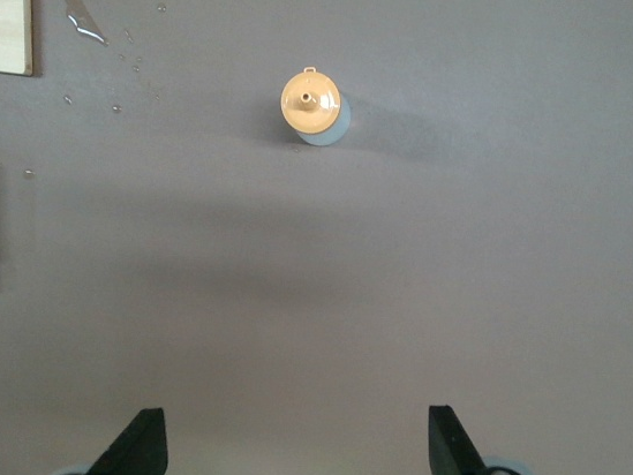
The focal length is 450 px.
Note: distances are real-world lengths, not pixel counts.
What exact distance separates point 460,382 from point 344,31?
474 millimetres

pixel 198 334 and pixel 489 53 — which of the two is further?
pixel 198 334

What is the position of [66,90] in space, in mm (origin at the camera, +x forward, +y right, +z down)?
(569, -314, -184)

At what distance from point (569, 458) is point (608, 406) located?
93 millimetres

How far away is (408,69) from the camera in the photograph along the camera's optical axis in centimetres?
53.0

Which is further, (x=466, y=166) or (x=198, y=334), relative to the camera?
(x=198, y=334)

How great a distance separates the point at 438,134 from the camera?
54.1cm

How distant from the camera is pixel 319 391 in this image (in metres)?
0.617

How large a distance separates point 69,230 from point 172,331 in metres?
0.192

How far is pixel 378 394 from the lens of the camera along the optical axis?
611mm

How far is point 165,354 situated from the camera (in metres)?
0.625

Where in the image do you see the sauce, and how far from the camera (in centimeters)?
[313,107], 39.2 centimeters

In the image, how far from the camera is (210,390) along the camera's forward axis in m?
0.630

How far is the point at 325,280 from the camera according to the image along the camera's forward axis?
0.587 metres

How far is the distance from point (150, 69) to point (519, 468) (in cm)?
73.0

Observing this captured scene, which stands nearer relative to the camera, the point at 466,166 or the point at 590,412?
the point at 466,166

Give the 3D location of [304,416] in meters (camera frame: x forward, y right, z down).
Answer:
(0.627, -0.016, 0.255)

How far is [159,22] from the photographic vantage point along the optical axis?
0.544 m
